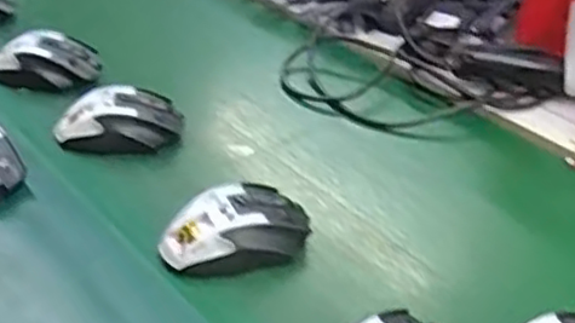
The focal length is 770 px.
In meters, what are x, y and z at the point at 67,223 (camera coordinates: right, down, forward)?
(-0.177, 0.050, 0.608)

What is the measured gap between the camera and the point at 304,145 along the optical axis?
2.384 feet

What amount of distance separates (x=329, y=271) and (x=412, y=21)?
38.3cm

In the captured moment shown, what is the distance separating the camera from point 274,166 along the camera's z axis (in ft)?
2.285

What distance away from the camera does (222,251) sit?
0.560 m

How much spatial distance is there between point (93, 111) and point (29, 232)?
0.501 ft

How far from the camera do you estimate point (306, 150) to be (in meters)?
0.721

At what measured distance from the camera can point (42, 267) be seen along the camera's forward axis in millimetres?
554

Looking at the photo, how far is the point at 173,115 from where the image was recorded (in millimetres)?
737

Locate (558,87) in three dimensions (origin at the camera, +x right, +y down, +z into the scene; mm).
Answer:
(268, -71, 804)

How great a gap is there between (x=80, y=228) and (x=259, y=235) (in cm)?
14.7

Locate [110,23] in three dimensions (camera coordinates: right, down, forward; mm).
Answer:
(-272, -209, 1191)

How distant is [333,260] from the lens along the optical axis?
23.58 inches

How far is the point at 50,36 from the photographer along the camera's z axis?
80.2 centimetres

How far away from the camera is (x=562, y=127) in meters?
0.766
